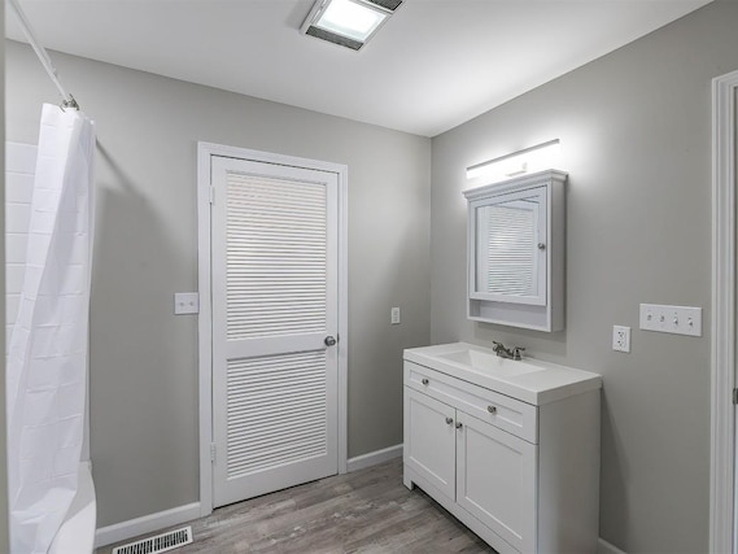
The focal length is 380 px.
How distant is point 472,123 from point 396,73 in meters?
0.83

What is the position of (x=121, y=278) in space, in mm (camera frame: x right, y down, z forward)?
(-1310, 6, 2016)

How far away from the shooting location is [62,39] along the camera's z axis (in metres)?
1.79

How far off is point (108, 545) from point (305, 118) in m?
2.67

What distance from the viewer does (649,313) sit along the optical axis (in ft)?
5.72

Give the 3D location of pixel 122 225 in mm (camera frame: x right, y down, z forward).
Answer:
(-1304, -275, 2018)

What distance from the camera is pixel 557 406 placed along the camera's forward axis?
1754 mm

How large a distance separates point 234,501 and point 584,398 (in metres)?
2.07

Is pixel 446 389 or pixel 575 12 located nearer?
pixel 575 12

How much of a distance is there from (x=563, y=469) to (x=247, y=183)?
89.7 inches

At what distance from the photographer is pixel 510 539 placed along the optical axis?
5.91ft

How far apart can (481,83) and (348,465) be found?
8.61 ft

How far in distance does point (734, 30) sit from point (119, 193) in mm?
2823

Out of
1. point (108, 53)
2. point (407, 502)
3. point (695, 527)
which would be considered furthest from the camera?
point (407, 502)

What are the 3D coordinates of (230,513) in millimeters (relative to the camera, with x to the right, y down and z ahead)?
(-817, 1386, 2246)

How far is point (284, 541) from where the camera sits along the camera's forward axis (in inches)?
79.4

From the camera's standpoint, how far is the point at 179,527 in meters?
2.12

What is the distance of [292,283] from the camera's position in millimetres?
2515

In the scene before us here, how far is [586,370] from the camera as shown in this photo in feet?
6.54

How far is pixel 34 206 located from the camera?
4.63 ft

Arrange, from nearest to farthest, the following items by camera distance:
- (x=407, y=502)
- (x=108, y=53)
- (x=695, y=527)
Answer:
(x=695, y=527) → (x=108, y=53) → (x=407, y=502)

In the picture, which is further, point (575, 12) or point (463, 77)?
point (463, 77)

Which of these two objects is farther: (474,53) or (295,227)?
(295,227)
